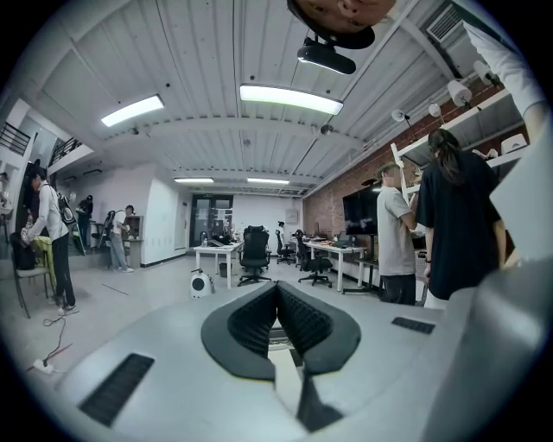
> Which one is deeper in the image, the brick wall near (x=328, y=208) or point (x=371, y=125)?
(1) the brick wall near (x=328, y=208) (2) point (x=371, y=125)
1
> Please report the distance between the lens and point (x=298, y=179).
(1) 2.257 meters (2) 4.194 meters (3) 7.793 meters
2
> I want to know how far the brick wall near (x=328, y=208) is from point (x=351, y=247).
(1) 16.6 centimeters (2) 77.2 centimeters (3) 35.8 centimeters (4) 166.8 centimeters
4
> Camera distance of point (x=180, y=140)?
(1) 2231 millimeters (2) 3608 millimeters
1
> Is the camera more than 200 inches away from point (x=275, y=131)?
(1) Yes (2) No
2
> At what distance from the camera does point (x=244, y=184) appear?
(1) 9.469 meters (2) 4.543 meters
2
